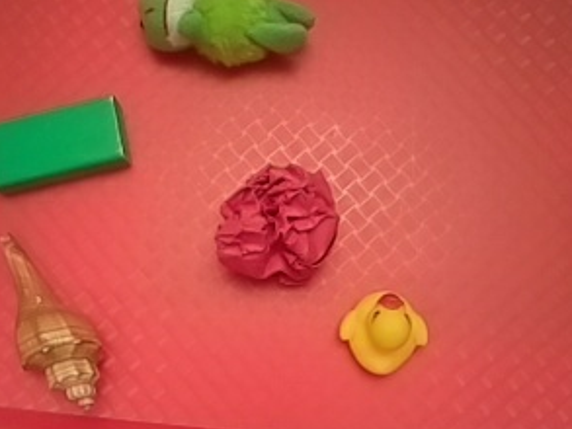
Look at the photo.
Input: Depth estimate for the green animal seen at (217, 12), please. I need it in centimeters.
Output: 28.8 cm
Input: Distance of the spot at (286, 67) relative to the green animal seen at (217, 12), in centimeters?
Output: 4.3 cm
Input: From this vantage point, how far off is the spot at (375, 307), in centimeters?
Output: 28.0 cm
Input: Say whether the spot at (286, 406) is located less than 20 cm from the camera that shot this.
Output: no
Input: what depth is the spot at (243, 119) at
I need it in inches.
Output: 12.0 in
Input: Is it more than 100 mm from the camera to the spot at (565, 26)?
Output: yes
